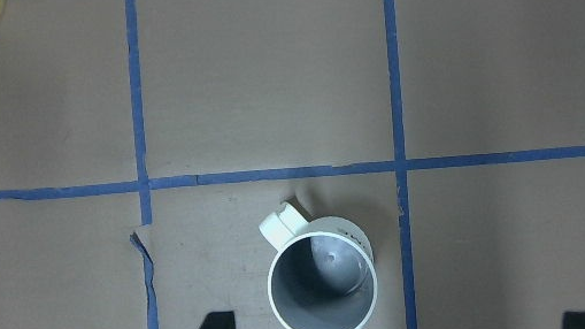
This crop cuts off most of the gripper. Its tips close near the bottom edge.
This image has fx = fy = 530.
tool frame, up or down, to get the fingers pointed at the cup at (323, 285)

down

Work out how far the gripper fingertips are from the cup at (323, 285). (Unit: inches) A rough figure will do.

14 in

